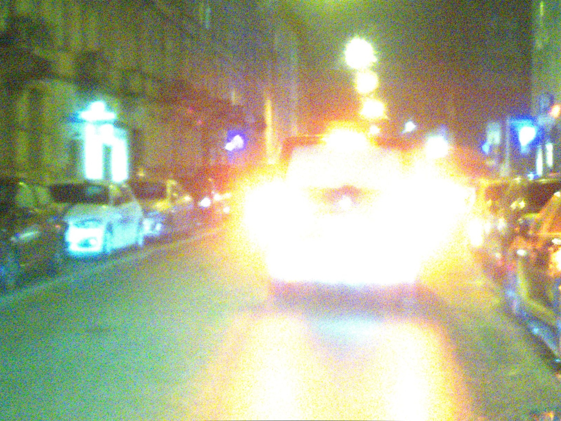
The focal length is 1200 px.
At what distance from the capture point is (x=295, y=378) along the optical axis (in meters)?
8.80

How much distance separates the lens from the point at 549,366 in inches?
371

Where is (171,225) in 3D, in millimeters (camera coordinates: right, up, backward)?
(-2365, -330, -26231)

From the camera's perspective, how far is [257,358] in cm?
963

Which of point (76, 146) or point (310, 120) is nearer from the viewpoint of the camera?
point (310, 120)

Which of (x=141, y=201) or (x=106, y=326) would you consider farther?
(x=141, y=201)

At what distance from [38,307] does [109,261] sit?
22.8 feet

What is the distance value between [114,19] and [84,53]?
14.5 ft

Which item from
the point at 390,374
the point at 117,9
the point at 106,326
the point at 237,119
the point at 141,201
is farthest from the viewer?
the point at 237,119

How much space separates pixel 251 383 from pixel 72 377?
1.33 meters

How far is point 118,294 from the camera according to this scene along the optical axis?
47.5 feet

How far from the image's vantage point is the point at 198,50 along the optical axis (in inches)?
2298

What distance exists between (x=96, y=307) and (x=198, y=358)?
410 cm

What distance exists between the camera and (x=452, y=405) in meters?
7.94

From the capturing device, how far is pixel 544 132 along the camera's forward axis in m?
29.9

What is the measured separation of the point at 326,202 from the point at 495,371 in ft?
14.3

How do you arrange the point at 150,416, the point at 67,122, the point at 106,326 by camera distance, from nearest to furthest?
the point at 150,416 → the point at 106,326 → the point at 67,122

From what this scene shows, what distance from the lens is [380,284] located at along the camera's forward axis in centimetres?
1333

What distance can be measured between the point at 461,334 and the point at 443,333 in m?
0.18

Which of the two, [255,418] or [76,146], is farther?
[76,146]

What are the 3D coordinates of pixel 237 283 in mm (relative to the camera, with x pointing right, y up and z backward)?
(-586, -983, -16236)

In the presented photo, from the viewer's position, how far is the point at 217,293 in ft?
48.0

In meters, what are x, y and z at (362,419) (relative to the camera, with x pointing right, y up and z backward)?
(0.51, -1.28, -7.43)
